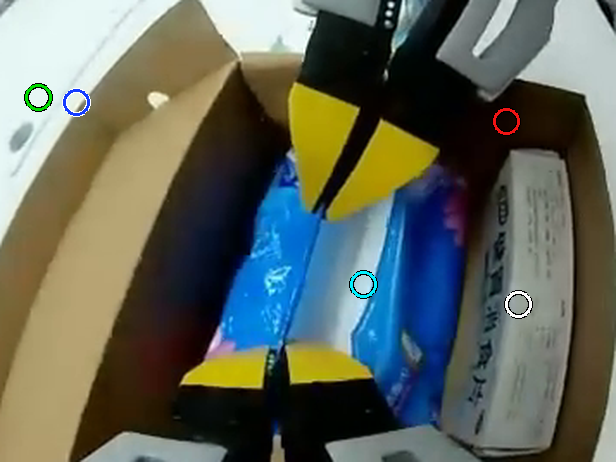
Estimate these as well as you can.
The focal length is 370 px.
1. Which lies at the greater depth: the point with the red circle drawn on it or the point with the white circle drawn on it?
The point with the red circle drawn on it
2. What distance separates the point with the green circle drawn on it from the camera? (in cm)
Roughly 32.0 centimetres
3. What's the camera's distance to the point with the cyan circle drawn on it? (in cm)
Roughly 13.9 centimetres
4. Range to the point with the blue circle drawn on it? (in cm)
Roughly 29.6 centimetres
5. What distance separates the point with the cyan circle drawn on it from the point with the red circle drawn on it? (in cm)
Roughly 9.0 centimetres
